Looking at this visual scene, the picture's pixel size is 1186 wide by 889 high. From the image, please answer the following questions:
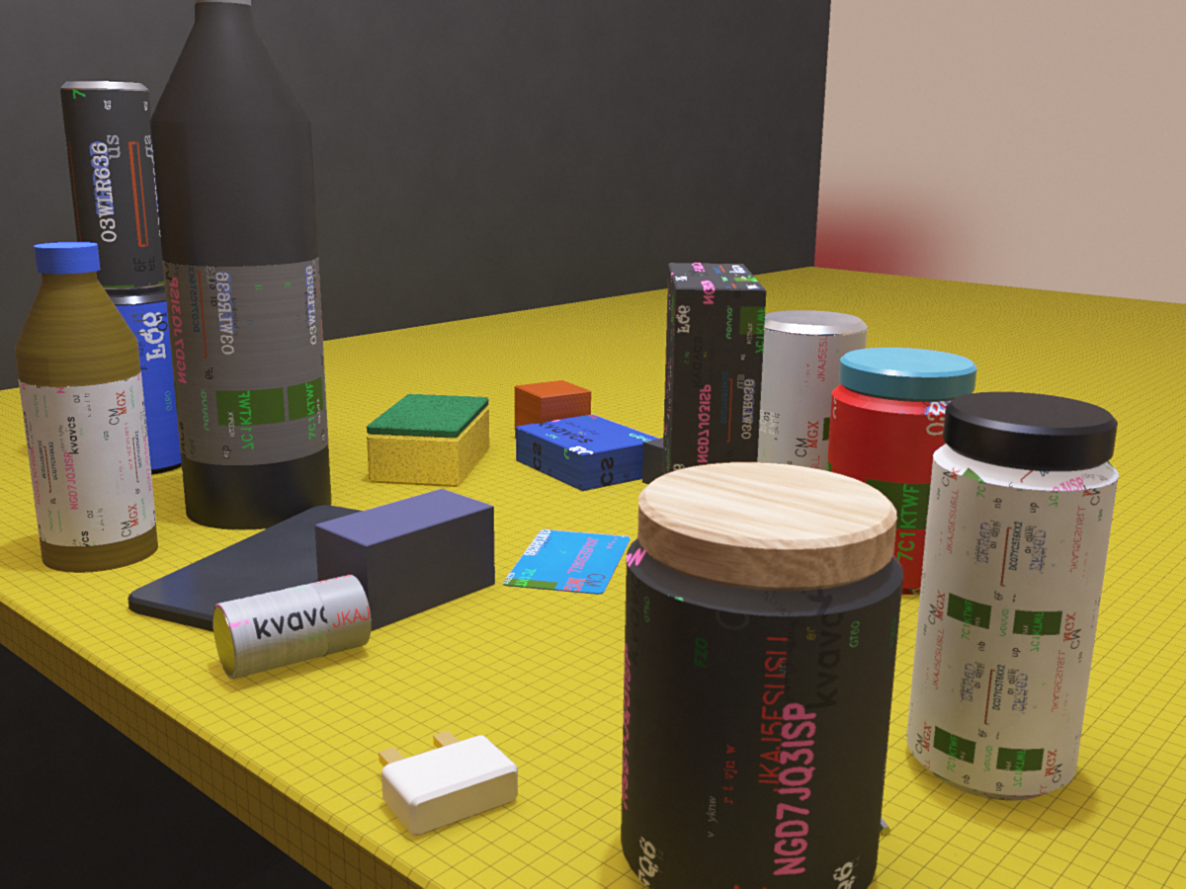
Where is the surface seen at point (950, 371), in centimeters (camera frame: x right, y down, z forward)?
(17.5, -3.6, 55.2)

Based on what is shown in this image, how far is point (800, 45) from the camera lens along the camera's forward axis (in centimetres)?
183.8

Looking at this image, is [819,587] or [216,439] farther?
[216,439]

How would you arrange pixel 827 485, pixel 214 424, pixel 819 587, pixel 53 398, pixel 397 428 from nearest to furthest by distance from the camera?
pixel 819 587, pixel 827 485, pixel 53 398, pixel 214 424, pixel 397 428

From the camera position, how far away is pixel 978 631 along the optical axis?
15.19 inches

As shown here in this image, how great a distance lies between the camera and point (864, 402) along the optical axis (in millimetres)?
563

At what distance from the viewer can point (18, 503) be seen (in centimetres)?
70.7

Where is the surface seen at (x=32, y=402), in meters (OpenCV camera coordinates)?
(-0.288, -0.022, 0.578)

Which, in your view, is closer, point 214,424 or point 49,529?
point 49,529

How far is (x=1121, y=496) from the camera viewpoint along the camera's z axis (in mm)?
745

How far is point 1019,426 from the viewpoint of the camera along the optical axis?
1.204ft

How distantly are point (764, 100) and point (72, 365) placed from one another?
142.9 cm

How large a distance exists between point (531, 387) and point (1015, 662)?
514 mm

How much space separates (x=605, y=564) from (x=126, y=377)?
273 mm

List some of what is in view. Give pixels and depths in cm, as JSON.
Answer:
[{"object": "plug", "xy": [447, 782], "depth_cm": 38.4}, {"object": "jar", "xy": [758, 679], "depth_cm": 30.8}]

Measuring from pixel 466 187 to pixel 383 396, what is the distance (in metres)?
0.457

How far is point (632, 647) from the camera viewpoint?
0.338m

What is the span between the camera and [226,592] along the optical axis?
55.6cm
